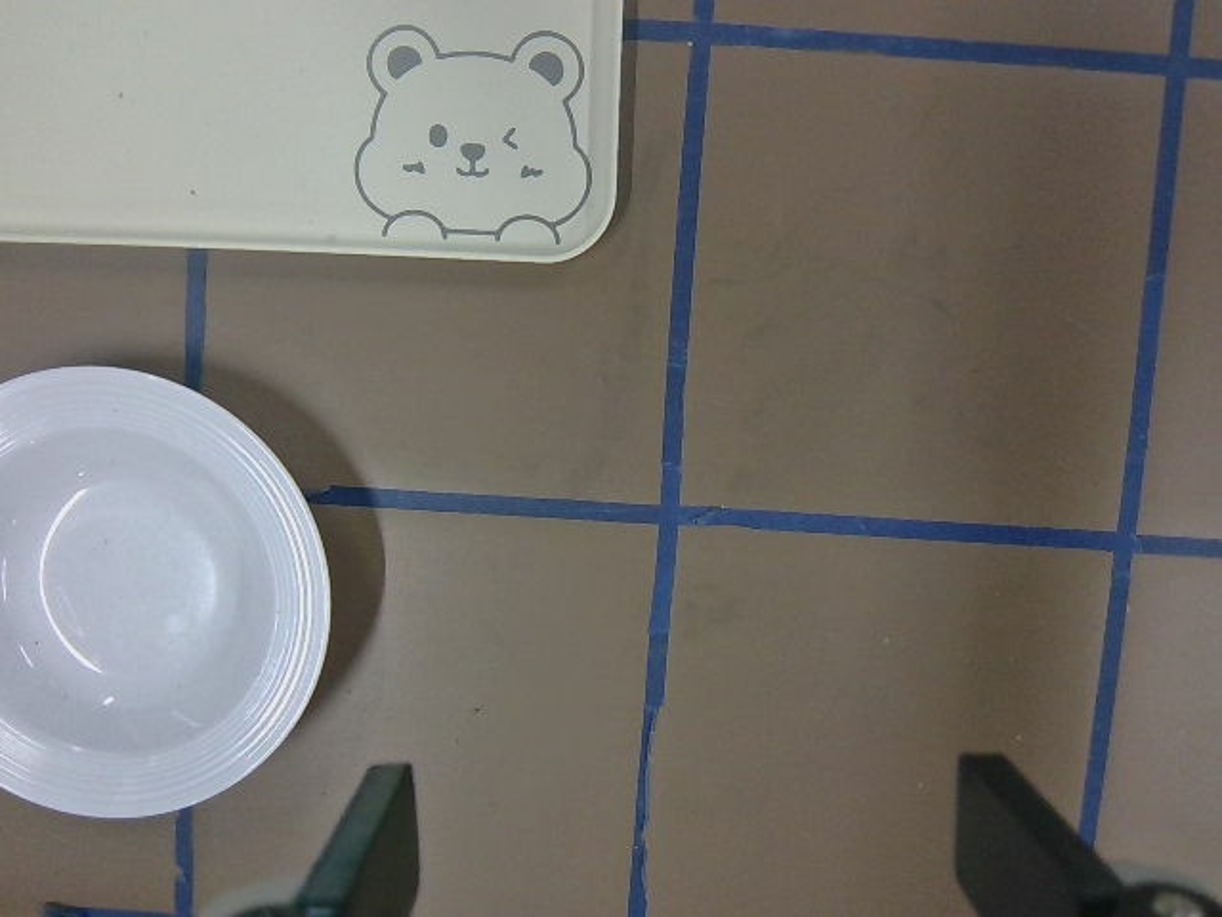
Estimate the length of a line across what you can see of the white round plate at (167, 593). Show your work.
Actual size ≈ 21.6 cm
Edges: (165, 381), (165, 810)
Size in the image = 810 − 381 = 429 px
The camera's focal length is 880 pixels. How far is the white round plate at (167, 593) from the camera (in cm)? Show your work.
Depth = focal length × actual size / size in the image = 880 × 21.6 / 429 = 44.3 cm
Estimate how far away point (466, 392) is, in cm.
44.7
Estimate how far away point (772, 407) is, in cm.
44.9
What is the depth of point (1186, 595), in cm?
45.9
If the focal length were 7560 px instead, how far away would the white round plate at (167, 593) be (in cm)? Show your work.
Depth = focal length × actual size / size in the image = 7560 × 21.6 / 429 = 380.6 cm
